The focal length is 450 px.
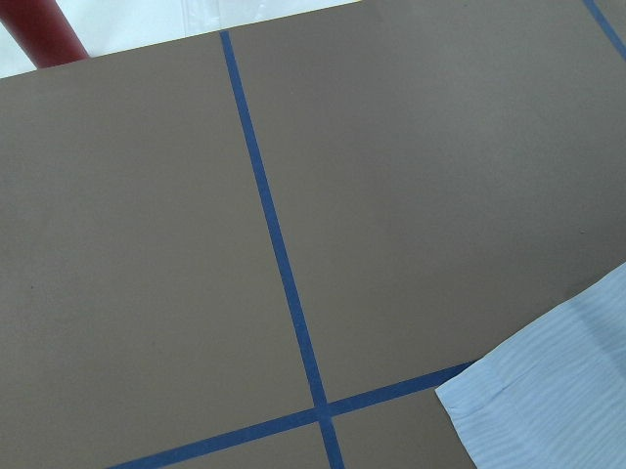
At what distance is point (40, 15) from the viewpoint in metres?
0.523

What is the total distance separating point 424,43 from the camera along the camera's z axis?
0.481 metres

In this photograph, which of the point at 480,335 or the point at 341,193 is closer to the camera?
the point at 480,335

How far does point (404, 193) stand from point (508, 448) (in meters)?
0.219

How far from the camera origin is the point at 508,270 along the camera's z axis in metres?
0.385

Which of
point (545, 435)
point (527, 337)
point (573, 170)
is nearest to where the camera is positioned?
point (545, 435)

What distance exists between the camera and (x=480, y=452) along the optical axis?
0.331 m

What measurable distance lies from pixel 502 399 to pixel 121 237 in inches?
13.37

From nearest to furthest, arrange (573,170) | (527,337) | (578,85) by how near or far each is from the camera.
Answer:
(527,337), (573,170), (578,85)

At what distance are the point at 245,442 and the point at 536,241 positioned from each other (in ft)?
0.954

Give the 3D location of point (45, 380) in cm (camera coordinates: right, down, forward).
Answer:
(-21.0, 11.2, 35.5)

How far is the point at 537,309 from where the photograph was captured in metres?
0.372

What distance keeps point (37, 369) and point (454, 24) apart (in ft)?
1.692

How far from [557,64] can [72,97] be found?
0.497m

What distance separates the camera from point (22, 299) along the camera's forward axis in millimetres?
380

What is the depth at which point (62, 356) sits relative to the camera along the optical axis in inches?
14.25

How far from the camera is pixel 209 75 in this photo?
0.468m

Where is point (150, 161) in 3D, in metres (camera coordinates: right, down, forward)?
(-0.154, -0.071, 0.430)

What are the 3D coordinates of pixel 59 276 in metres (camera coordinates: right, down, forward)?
(-0.217, 0.033, 0.388)

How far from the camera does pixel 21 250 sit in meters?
0.397

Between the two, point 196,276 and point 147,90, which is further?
point 147,90

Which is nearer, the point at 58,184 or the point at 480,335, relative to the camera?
the point at 480,335

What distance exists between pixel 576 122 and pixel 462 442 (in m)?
0.319
